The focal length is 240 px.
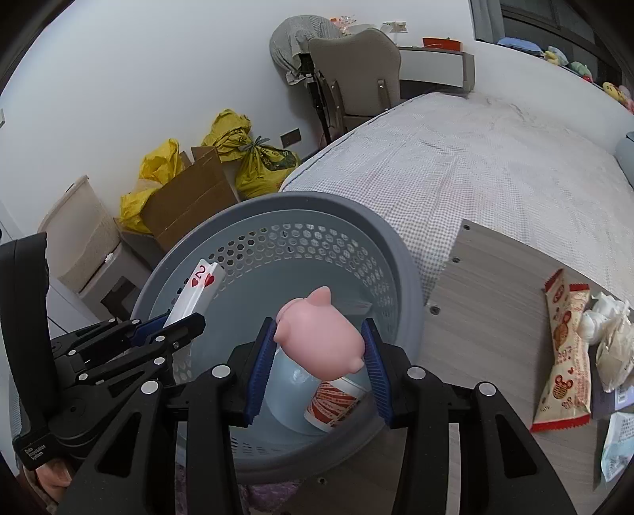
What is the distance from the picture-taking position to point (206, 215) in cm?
91.3

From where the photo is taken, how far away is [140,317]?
19.5cm

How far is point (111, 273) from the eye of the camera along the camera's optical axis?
24.99 inches

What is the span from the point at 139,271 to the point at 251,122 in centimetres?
98.5

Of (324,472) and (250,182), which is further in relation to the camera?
(250,182)

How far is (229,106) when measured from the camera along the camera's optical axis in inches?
39.71

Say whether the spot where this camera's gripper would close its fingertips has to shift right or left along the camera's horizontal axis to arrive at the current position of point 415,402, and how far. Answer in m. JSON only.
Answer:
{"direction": "right", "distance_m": 0.029}

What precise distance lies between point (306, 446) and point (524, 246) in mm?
253

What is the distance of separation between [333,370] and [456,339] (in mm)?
107

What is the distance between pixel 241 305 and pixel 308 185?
295 mm

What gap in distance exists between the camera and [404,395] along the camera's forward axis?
0.07 m

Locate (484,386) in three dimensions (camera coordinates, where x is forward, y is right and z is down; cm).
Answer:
(6.2, 5.7, 3.9)

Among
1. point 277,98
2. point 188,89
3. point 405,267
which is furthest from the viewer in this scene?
point 277,98

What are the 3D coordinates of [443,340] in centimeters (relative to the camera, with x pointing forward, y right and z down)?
(15.2, 8.9, 5.0)

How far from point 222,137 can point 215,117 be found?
0.16 m

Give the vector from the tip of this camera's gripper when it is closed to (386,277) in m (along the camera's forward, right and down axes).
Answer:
(0.055, 0.052, -0.032)

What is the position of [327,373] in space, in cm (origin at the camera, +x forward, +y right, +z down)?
(9.9, 0.4, 4.4)

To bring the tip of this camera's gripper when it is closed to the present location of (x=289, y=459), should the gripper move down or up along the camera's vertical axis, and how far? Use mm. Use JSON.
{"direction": "down", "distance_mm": 59}

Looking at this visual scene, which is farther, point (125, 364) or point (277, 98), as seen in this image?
point (277, 98)

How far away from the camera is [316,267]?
0.30 metres

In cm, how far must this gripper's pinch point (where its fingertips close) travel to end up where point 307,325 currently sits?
2.8

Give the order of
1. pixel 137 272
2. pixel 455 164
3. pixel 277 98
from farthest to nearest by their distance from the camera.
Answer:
pixel 277 98 > pixel 137 272 > pixel 455 164

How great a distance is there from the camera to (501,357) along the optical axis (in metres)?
0.13

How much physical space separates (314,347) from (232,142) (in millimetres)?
1190

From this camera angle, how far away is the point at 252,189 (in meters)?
1.18

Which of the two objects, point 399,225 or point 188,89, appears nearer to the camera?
point 399,225

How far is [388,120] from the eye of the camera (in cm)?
66.2
